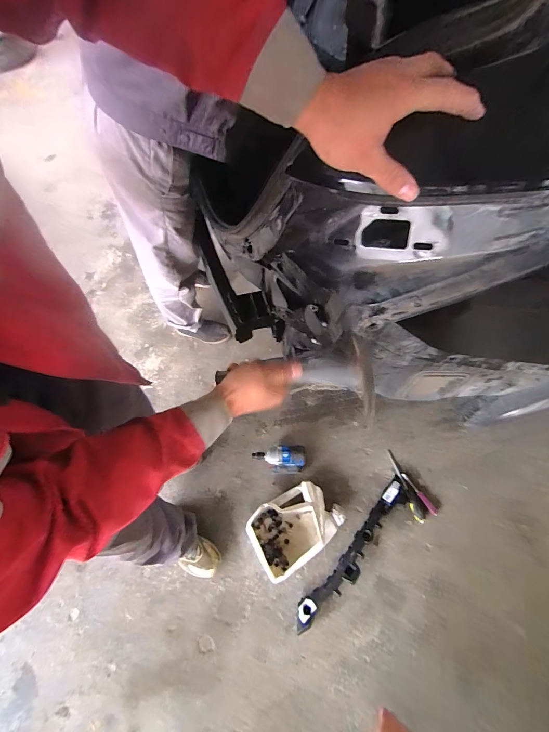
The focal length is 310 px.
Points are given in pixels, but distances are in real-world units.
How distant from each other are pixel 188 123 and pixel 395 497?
120.5 centimetres

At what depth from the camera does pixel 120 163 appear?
70.5cm

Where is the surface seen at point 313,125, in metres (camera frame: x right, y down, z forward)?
(0.035, -0.217, 0.282)

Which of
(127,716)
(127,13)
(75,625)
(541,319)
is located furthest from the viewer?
(75,625)

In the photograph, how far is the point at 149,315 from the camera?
1464 millimetres

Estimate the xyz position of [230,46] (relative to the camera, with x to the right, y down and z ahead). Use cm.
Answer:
(-3.6, -25.8, 25.3)

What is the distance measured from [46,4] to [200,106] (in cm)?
40.5

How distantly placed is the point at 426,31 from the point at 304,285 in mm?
323

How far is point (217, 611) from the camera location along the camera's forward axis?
1003 millimetres

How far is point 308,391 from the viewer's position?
1297 mm

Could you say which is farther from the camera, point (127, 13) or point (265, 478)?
point (265, 478)

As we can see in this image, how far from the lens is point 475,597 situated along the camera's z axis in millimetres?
998

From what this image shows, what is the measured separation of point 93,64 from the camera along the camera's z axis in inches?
22.26

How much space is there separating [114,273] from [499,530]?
1.934 m

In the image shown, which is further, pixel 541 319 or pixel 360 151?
pixel 541 319

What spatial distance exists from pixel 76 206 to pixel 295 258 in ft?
5.800

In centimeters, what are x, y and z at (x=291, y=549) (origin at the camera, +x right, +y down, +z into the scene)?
(5.9, 62.1, 105.9)

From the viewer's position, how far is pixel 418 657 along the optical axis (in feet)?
3.104

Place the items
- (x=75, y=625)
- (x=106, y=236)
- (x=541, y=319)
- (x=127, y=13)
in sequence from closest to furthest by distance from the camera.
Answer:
(x=127, y=13)
(x=541, y=319)
(x=75, y=625)
(x=106, y=236)

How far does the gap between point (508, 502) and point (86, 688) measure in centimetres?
148.4

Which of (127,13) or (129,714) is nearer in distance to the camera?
(127,13)

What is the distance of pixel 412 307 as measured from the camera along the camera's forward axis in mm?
413

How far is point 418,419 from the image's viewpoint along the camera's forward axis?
1.231 metres
